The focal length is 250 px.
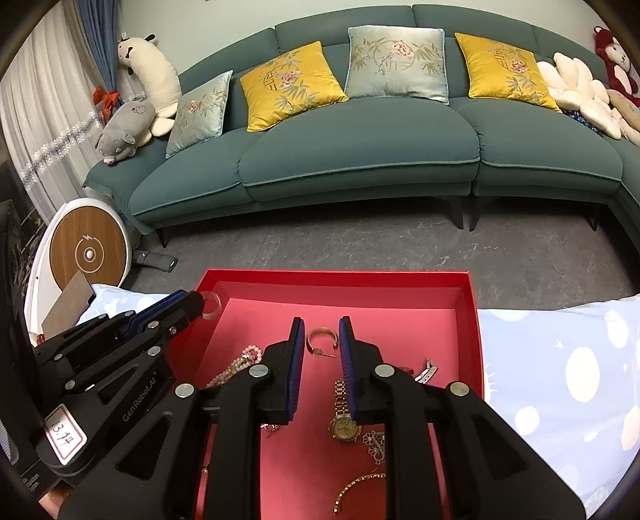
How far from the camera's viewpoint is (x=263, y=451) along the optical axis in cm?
14.3

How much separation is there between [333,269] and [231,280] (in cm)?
57.2

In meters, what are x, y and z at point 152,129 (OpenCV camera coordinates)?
(-0.930, -0.721, 0.987)

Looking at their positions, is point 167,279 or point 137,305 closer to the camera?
point 137,305

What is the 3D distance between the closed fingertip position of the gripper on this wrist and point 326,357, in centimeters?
7.6

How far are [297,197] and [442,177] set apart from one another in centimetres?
42.1

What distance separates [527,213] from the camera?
0.712m

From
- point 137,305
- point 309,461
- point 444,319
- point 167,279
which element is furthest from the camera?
point 167,279

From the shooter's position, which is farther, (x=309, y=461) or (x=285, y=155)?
(x=285, y=155)

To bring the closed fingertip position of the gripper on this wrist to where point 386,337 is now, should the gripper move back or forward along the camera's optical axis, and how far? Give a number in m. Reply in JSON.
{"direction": "forward", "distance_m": 0.061}

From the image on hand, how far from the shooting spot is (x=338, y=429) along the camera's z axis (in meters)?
0.141

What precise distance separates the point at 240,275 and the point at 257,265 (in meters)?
0.686

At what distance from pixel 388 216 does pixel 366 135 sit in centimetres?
38.0

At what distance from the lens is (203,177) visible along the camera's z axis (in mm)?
746

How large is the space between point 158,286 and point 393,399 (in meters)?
1.198

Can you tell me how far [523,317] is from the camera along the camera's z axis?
0.159 m

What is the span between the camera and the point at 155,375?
79mm

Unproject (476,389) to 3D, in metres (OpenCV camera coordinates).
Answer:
(0.092, 0.076, 0.108)

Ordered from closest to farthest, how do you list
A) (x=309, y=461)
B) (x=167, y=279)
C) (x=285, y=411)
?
(x=285, y=411) → (x=309, y=461) → (x=167, y=279)

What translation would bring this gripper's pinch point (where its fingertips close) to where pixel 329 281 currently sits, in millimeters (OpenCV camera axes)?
(6, -18, 71)

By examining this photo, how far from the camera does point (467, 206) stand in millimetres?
732

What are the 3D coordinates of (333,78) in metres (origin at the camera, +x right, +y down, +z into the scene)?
(0.052, -0.748, 0.815)

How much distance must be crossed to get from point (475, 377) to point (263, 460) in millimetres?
162

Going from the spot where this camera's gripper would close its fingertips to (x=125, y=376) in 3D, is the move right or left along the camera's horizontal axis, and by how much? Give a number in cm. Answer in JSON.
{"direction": "left", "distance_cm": 8.4}

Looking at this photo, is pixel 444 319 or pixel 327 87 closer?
pixel 444 319

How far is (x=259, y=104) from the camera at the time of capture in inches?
33.42

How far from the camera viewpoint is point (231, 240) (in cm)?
105.2
